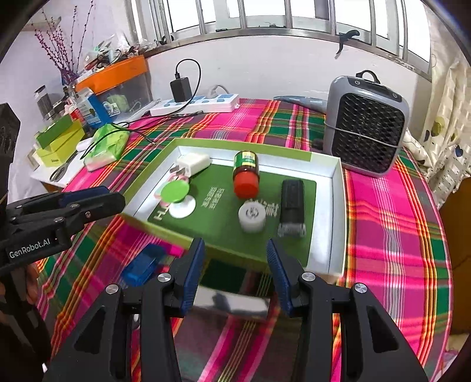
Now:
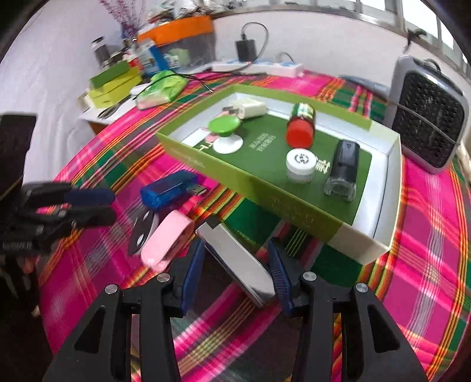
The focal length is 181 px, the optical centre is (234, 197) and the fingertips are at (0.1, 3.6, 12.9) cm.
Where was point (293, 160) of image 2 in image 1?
[244, 216]
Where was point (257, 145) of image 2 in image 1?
[209, 202]
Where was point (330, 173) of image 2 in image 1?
[280, 217]
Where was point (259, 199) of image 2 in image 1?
[224, 259]
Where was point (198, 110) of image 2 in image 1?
[147, 175]
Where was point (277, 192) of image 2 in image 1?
[238, 256]
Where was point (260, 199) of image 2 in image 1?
[225, 260]
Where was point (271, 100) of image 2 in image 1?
[213, 150]
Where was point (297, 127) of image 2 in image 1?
[242, 180]
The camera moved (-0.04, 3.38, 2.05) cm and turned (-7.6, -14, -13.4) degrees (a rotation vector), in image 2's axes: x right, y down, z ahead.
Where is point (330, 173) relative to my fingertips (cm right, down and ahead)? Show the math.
Match in image 1: (280, 217)
Lens distortion: too large to triangulate
Estimated depth: about 13.3 cm
Right of the camera: about 7.9 cm
Down from the camera: about -1.9 cm
From the fingertips = (right, down, depth) - fingertips = (7.9, -1.9, 13.3) - (0.1, 3.6, 12.9) = (7.8, -5.5, 0.4) cm
Between the fingers? no
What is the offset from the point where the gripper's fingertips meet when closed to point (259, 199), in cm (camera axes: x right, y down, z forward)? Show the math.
Match in image 1: (224, 259)
Lens distortion: small
Without the rotation = (224, 259) rotated by (7.6, 14, 13.4) degrees = (257, 235)
Disparity in y = 235 - 199 = 36 px
Pixels from centre = 235 - 197 = 38 px
Depth = (focal length * move down - pixels from centre * move ahead) / disparity = (181 * 3.38 - 38 * 2.05) / 36 = (611.78 - 77.9) / 36 = 533.88 / 36 = 14.8 cm
Right of the camera = (x - centre x) * depth / focal length = (259 - 234) * 14.8 / 181 = 2.0 cm
Down from the camera = (y - centre y) * depth / focal length = (199 - 197) * 14.8 / 181 = 0.2 cm
From the fingertips = (right, down, depth) - fingertips = (2.0, 0.2, 14.8) - (0.1, 3.6, 12.9) = (1.9, -3.4, 1.9) cm
Between the fingers? no
